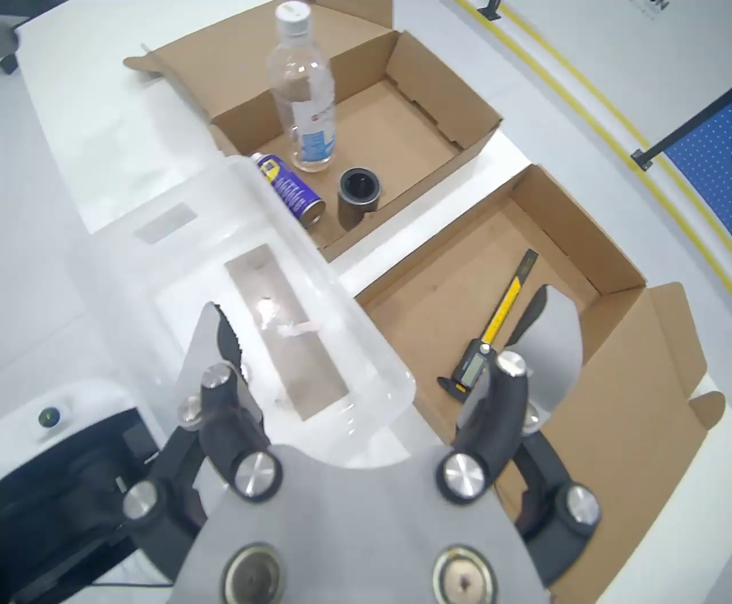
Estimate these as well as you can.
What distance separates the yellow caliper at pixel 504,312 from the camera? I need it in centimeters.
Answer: 35.5 cm
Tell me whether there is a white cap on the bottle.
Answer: Yes, the bottle has a white cap on it.
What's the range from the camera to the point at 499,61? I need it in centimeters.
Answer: 169.0 cm
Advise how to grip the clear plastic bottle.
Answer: Grip it gently around the body so that the thin plastic doesn't crumple.
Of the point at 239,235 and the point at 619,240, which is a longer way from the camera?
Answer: the point at 619,240
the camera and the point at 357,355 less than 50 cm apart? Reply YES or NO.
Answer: YES
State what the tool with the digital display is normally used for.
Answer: Measuring dimensions precisely
